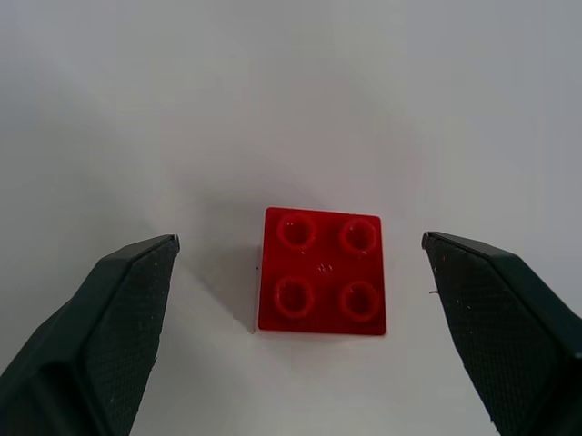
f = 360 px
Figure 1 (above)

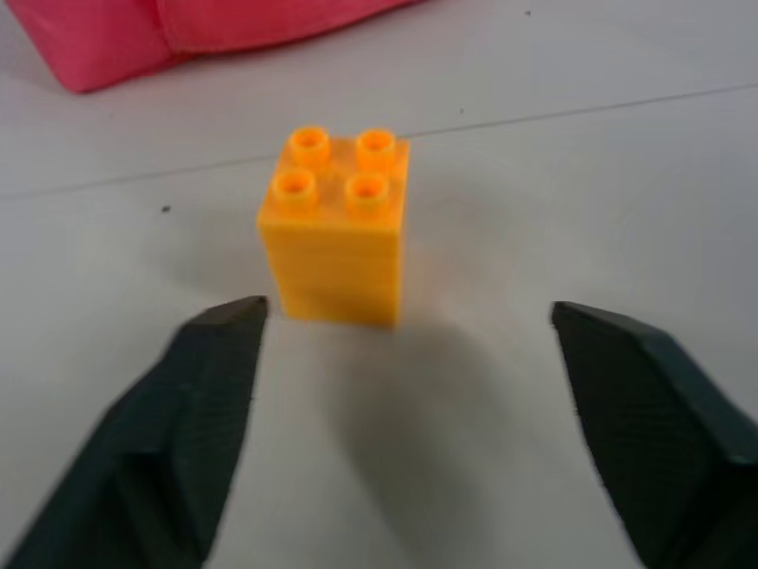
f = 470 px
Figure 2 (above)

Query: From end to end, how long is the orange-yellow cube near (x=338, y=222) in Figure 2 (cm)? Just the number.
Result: 5.1
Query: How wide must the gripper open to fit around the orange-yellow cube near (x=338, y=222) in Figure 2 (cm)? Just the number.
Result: 3.4
